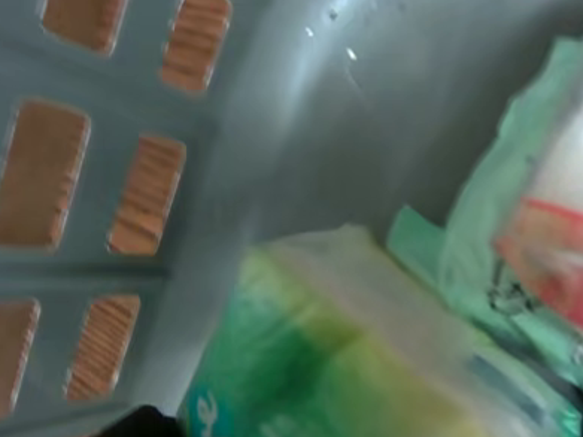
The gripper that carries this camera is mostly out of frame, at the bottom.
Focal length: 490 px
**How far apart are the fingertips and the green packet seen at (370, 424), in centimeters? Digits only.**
3.6

